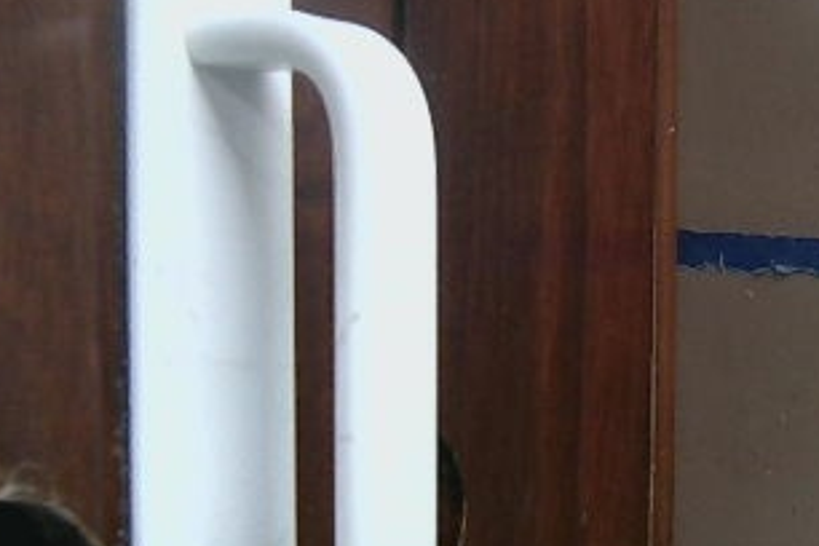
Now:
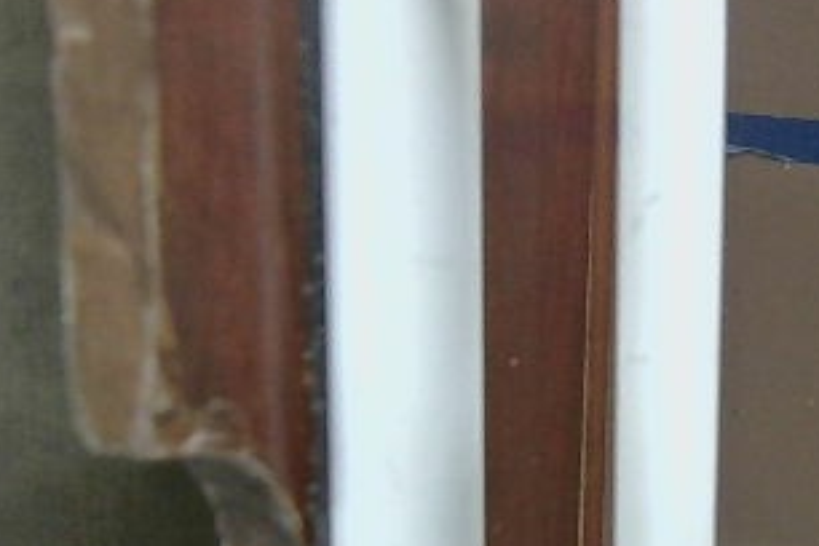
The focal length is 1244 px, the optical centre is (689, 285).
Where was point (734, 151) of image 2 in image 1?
[788, 272]
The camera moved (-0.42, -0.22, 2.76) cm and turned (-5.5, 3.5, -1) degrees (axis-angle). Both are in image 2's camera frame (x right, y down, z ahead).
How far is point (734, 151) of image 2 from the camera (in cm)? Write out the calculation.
Same point in image 1: (788, 272)
Lens distortion: small
Corrected for the turn = (788, 272) rotated by (5.5, -3.5, 1) degrees = (713, 153)
Disparity in x = 713 − 734 = -21 px
Pixels from centre = 713 − 689 = 24 px
Depth = (focal length × move right − pixels from centre × move ahead) / disparity = (1244 × (-0.42) − 24 × 2.76) / (-21) = (-522.48 − 66.24) / (-21) = -588.72 / (-21) = 28.0 cm
